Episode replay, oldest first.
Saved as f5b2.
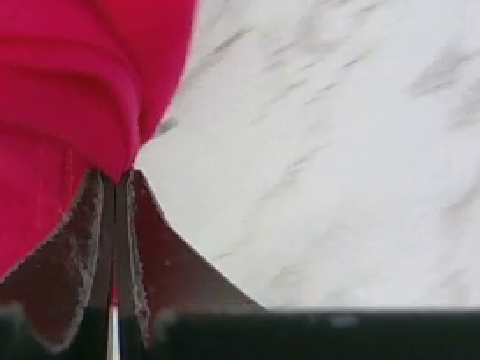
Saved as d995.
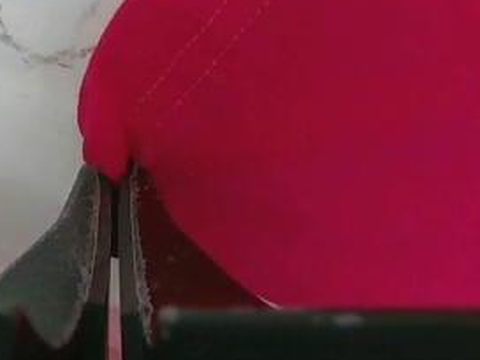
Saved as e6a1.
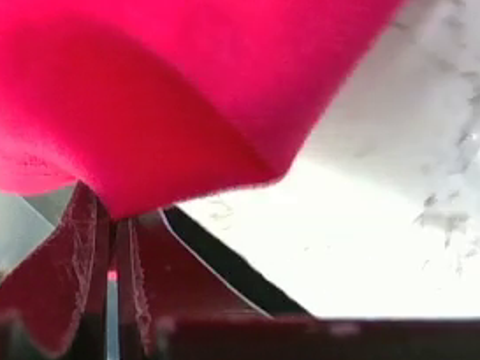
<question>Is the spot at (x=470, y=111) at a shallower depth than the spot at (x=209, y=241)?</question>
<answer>Yes.</answer>
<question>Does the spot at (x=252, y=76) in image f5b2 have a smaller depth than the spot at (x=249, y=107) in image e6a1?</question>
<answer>No.</answer>
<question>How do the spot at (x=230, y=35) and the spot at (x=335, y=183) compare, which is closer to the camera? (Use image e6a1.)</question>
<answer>The spot at (x=230, y=35).</answer>
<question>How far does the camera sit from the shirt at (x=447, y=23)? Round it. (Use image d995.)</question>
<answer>13cm.</answer>
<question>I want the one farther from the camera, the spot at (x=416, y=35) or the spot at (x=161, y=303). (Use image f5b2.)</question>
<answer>The spot at (x=416, y=35).</answer>
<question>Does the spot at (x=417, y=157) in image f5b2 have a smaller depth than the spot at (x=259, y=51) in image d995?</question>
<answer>No.</answer>
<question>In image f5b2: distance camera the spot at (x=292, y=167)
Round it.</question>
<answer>44cm.</answer>
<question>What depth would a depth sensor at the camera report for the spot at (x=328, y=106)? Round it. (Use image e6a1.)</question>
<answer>12cm.</answer>
